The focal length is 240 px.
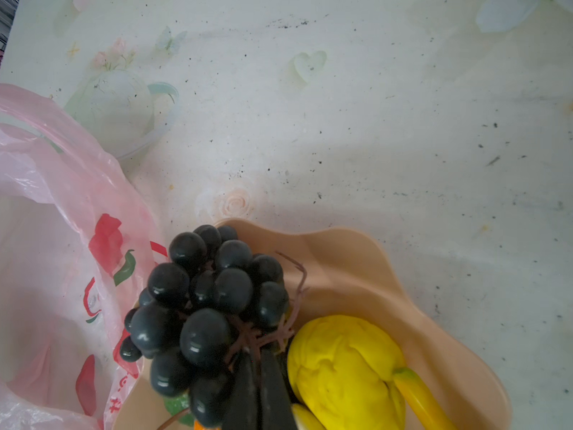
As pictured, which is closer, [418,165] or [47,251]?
[418,165]

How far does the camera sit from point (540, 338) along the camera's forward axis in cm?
18.7

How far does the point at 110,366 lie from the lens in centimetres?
24.7

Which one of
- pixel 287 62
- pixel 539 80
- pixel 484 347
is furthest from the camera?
pixel 287 62

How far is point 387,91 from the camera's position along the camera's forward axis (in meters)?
0.241

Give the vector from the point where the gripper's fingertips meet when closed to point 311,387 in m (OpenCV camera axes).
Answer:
(0.026, 0.042, 0.052)

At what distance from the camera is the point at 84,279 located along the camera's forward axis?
27.6cm

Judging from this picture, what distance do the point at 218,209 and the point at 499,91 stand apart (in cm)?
26.1

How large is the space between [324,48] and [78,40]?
0.394 meters

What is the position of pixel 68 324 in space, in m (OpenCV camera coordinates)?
(-0.279, 0.130, 0.270)

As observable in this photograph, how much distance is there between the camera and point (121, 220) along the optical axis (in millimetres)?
195

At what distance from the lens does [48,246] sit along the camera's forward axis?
11.81 inches

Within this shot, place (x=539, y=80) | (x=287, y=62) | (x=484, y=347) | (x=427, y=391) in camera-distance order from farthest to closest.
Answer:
(x=287, y=62) → (x=539, y=80) → (x=484, y=347) → (x=427, y=391)

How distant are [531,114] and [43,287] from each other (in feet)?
1.813

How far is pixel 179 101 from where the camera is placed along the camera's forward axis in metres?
0.293

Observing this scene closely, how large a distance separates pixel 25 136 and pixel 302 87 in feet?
0.829

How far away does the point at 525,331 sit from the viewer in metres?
0.189

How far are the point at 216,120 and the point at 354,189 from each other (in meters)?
0.171

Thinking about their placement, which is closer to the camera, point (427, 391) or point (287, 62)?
point (427, 391)

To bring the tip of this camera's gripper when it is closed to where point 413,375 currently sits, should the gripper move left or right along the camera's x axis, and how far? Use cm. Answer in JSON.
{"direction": "right", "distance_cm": 8.0}

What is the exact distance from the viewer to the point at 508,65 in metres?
0.225

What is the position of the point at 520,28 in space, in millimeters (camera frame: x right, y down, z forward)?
(186, -141, 229)

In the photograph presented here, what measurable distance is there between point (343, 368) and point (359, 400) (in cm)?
1.6

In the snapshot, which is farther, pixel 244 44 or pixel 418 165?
pixel 244 44

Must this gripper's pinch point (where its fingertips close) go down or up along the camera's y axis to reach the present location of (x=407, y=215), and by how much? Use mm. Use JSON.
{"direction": "up", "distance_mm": 54}

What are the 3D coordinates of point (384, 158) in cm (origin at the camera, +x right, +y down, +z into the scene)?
(8.5, -4.6, 23.0)

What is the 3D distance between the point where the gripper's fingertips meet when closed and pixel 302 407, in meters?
0.091
